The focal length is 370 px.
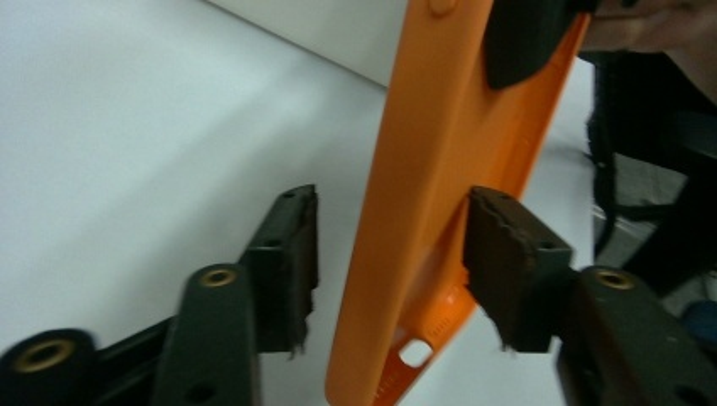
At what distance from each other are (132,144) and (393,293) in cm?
20.1

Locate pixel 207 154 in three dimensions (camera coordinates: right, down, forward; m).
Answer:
(-0.091, -0.029, 0.220)

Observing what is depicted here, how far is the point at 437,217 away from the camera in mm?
93

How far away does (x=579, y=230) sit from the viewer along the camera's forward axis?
25.5 cm

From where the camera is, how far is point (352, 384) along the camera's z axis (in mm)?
89

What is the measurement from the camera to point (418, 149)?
0.221ft

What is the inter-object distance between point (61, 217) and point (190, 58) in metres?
0.152

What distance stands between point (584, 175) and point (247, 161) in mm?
263

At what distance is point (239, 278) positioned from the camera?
7.0 centimetres

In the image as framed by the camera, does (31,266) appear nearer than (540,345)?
No

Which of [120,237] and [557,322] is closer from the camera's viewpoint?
[557,322]

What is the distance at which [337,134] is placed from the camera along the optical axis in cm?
25.8

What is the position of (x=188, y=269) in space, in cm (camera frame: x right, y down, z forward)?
(-8.1, 3.2, 17.4)

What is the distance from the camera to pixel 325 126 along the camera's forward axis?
261mm

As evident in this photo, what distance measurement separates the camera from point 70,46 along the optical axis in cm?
25.2

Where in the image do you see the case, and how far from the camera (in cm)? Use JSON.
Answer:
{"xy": [421, 210], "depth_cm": 7.0}

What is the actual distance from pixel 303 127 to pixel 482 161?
0.163m

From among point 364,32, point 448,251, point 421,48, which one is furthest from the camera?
point 364,32
